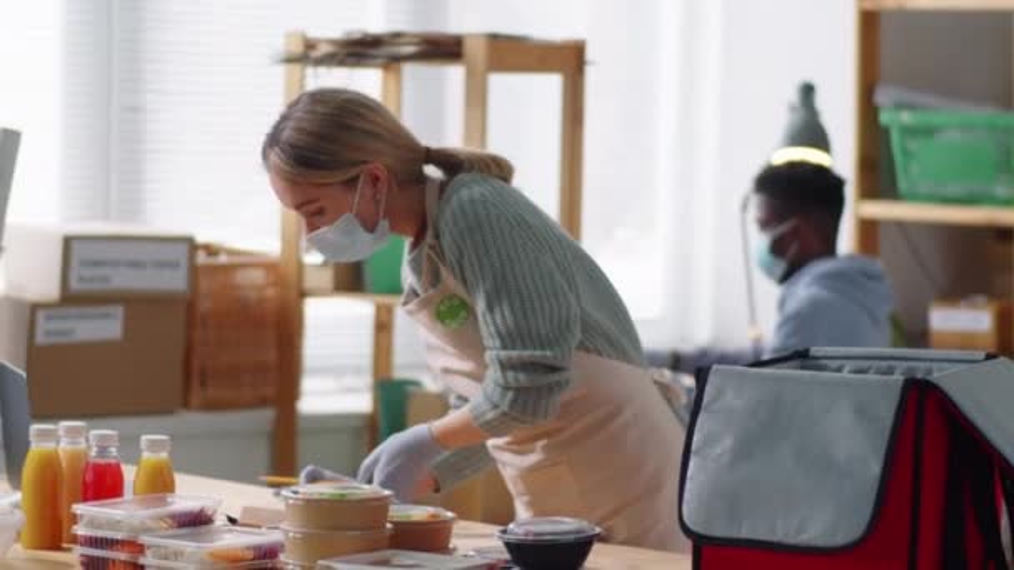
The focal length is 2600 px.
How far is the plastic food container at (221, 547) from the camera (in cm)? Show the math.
Endpoints: (143, 547), (283, 547)
Physical size ≈ 16.1 cm
Size in the image = 283 − 143 = 140 px
Distance from the camera = focal length × physical size ÷ size in the image = 2600 × 16.1 ÷ 140 = 299.0 cm
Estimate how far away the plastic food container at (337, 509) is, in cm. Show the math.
Endpoints: (282, 501), (392, 501)
Physical size ≈ 12.6 cm
Size in the image = 392 − 282 = 110 px
Distance from the camera = focal length × physical size ÷ size in the image = 2600 × 12.6 ÷ 110 = 297.8 cm
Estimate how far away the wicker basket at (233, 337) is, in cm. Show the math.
Endpoints: (236, 248), (230, 409)
Physical size ≈ 35.9 cm
Size in the image = √((236 − 230)² + (409 − 248)²) = 161 px
Distance from the camera = focal length × physical size ÷ size in the image = 2600 × 35.9 ÷ 161 = 579.8 cm
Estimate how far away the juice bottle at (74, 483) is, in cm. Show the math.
Endpoints: (69, 421), (73, 542)
Physical size ≈ 15.9 cm
Size in the image = √((73 − 69)² + (542 − 421)²) = 121 px
Distance from the camera = focal length × physical size ÷ size in the image = 2600 × 15.9 ÷ 121 = 341.7 cm
